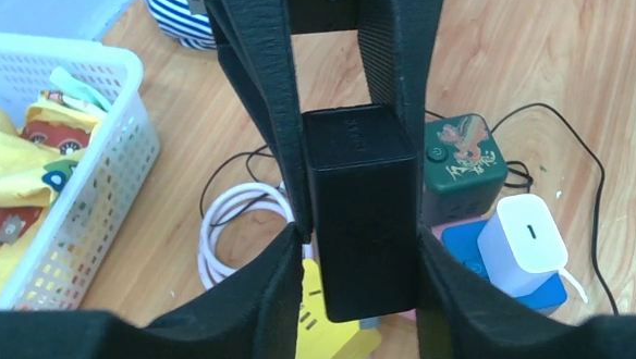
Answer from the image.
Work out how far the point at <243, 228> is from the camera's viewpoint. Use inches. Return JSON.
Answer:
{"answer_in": 17.0}
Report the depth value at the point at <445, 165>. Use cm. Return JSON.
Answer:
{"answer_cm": 30.1}
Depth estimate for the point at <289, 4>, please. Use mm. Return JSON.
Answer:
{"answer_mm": 157}
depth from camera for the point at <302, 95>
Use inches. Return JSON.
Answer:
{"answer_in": 19.2}
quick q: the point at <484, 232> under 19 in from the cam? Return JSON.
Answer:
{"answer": true}
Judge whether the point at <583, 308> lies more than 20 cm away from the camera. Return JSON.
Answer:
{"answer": true}
